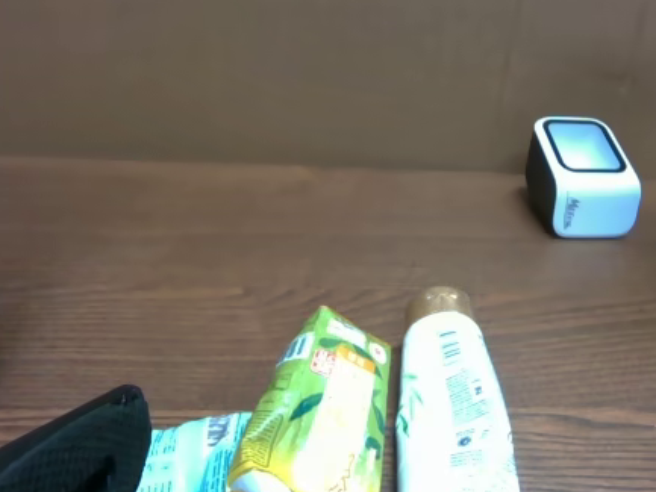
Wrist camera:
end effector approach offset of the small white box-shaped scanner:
38.8 centimeters.
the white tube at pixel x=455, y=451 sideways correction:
Right 2.8 centimeters.
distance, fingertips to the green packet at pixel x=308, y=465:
15.0 centimeters.
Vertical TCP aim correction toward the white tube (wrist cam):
Down.
